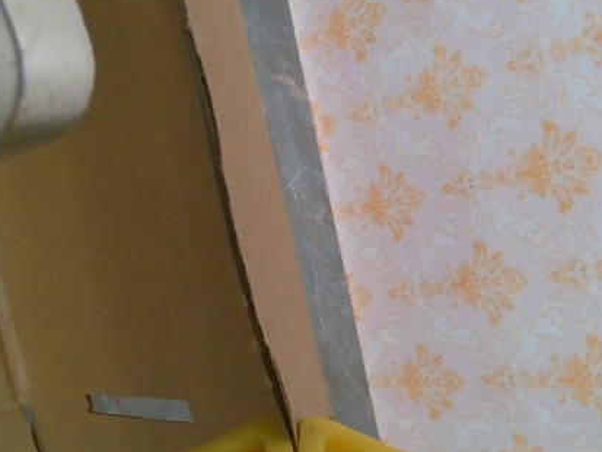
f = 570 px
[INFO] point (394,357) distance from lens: 45.9 cm.
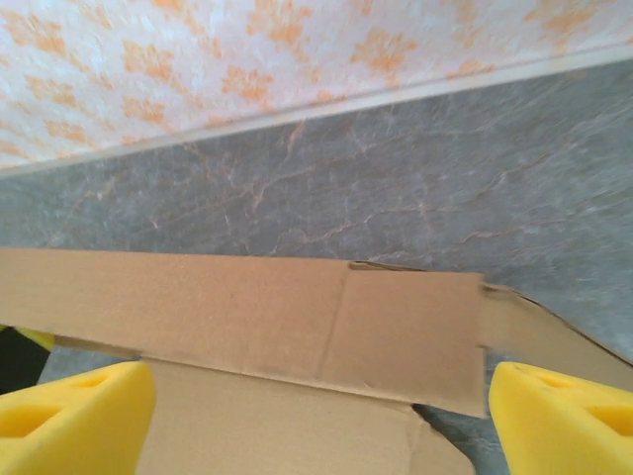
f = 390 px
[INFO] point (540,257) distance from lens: 28.4 cm.
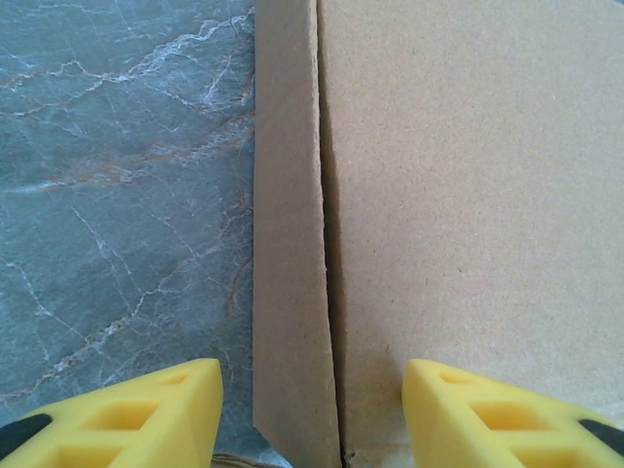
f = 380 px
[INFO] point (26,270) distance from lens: 11.2 cm.
